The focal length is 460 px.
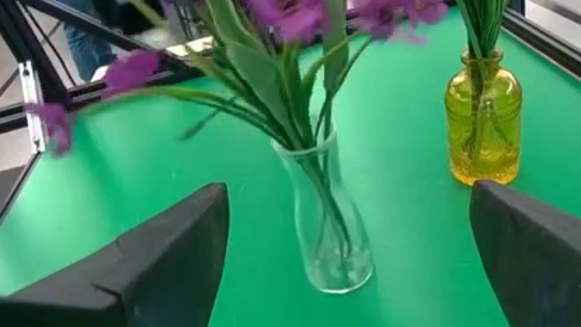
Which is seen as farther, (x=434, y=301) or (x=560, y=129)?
(x=560, y=129)

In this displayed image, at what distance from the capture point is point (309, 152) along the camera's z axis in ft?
0.884

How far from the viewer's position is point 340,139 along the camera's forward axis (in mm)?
543

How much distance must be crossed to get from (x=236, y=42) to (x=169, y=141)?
456mm

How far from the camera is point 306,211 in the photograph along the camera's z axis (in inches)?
12.23

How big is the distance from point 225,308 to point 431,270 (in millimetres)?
175

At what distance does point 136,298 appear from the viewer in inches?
2.48

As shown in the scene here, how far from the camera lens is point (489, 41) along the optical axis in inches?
13.68

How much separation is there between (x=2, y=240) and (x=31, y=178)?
12.8 centimetres

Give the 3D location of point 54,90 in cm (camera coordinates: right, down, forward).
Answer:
(-40.8, -12.7, 78.5)

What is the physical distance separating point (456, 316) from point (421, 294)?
31 mm

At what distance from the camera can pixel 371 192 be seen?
46.1 cm

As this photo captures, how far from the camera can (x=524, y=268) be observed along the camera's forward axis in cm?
8.5

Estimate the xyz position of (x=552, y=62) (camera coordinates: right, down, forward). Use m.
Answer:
(0.336, -0.129, 0.563)

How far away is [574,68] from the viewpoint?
0.534 meters

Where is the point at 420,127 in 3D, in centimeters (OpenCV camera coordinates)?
(15.1, -4.3, 52.3)

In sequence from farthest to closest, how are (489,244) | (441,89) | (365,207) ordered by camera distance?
(441,89) → (365,207) → (489,244)

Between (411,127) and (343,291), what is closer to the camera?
(343,291)

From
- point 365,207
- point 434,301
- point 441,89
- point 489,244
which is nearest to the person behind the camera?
point 489,244

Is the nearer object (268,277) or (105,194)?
(268,277)

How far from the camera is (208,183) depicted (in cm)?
54.5

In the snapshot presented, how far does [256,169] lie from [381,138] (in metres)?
0.150

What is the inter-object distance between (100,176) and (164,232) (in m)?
0.588
